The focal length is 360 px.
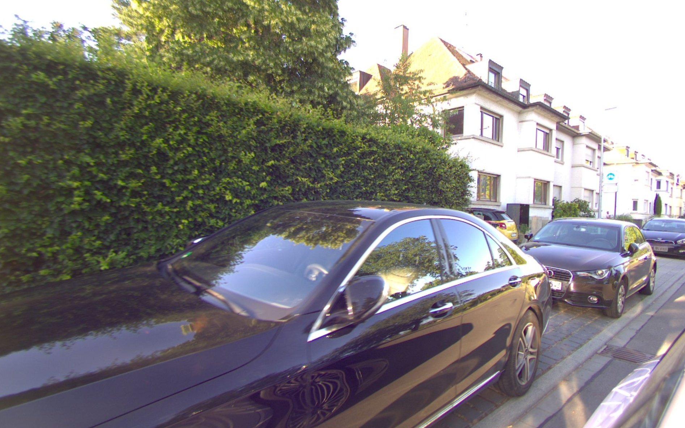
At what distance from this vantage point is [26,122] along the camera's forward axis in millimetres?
3844

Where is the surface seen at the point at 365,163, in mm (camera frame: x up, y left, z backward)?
(1011, -483, -7500)

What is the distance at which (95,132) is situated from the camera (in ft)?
14.0

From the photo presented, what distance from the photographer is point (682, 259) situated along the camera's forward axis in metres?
12.3

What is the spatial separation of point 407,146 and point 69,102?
6412 mm

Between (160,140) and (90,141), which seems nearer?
(90,141)

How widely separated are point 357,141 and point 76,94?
477 centimetres

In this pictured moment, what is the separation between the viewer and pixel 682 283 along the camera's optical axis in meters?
8.18

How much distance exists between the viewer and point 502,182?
61.7ft

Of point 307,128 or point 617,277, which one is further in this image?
point 307,128

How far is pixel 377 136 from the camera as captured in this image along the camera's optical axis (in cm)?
765

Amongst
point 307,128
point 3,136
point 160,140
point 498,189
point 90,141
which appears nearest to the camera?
point 3,136

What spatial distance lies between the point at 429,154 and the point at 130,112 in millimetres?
6555

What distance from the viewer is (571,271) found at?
5428 millimetres

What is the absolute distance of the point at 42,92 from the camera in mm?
3941

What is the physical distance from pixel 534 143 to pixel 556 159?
131 inches

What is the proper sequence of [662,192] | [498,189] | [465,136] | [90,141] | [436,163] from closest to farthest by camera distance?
[90,141]
[436,163]
[465,136]
[498,189]
[662,192]

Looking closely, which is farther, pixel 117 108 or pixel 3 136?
pixel 117 108

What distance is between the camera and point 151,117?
4675 mm

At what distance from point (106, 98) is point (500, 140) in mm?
17843

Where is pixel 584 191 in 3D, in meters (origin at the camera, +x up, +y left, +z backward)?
(1.54, -17.11, -25.68)

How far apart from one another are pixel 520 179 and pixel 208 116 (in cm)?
1904

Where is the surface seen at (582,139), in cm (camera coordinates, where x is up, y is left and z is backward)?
(511, -1701, -2576)
